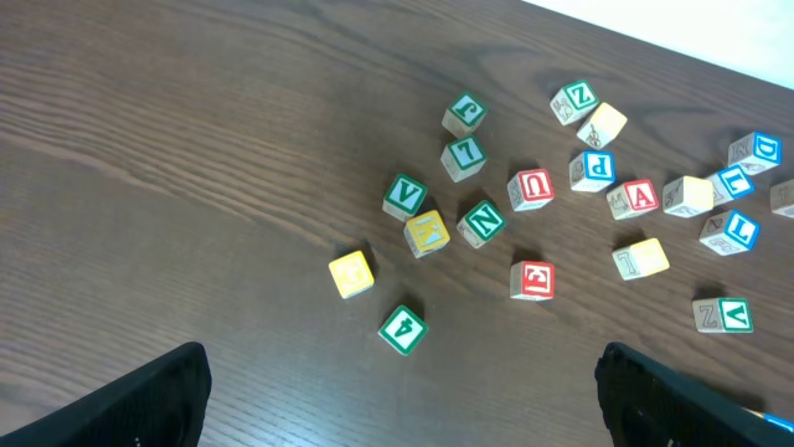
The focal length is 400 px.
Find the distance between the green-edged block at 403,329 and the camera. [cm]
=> About 33.0 cm
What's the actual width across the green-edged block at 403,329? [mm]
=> About 31 mm
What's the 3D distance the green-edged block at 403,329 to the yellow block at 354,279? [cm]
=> About 5.8 cm
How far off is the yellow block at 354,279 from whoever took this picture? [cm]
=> About 33.7 cm
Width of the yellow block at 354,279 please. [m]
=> About 0.029 m
